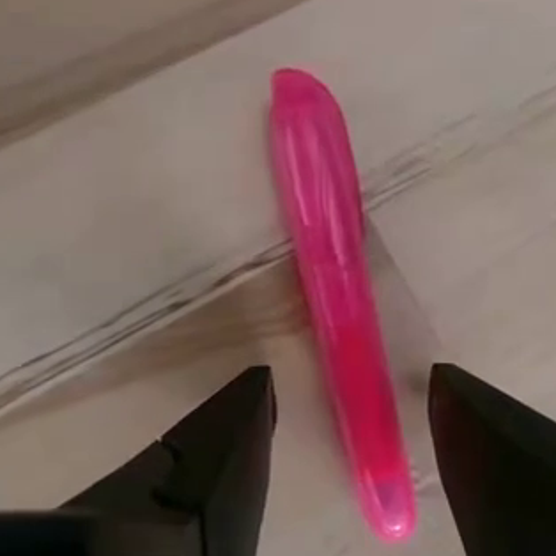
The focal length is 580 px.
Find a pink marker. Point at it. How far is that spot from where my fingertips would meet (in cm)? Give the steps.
Where the fingertips would meet: pixel (359, 386), depth ~ 10.9 cm
Pink marker: pixel (335, 270), depth ~ 10.1 cm
Forward = object depth - fingertip depth = 10.1 - 10.9 = -0.8 cm
Right of the fingertips ~ -0.5 cm
Down from the fingertips ~ -2.2 cm
Straight-line distance = sqrt(forward**2 + right**2 + down**2) = sqrt((-0.8)**2 + (-0.5)**2 + (-2.2)**2) = 2.4 cm
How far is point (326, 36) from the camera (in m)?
0.11
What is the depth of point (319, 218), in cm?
10.1
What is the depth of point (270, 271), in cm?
10.6
